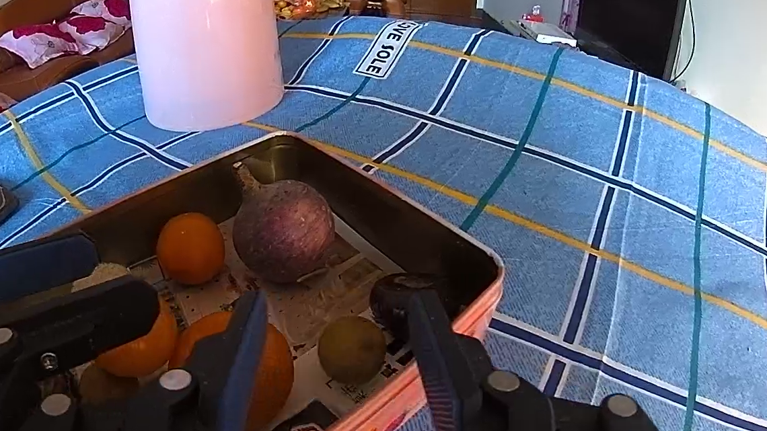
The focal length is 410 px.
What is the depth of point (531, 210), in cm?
24.1
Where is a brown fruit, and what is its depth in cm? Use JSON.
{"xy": [283, 224], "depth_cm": 17.7}
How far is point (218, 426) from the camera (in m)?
0.067
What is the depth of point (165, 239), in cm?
18.6
